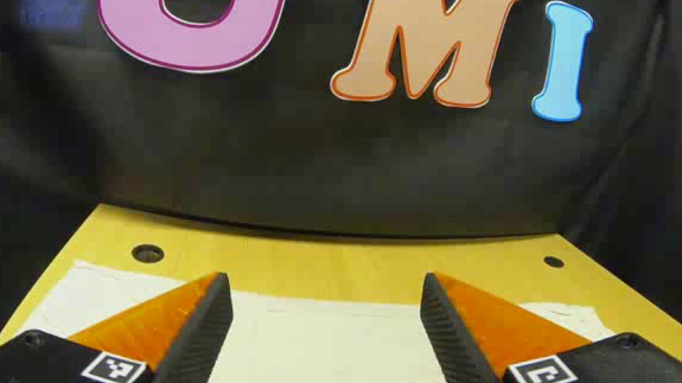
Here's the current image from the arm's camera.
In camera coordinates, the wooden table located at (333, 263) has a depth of 672 mm.
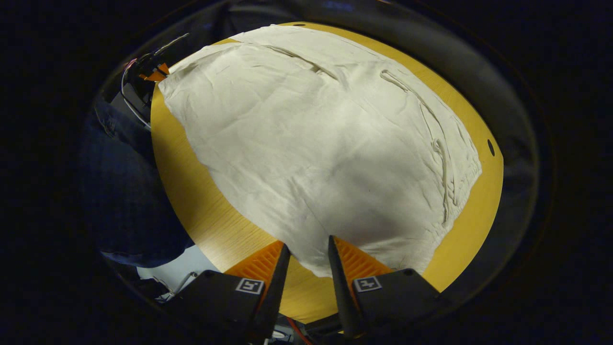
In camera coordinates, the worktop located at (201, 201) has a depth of 144 mm.
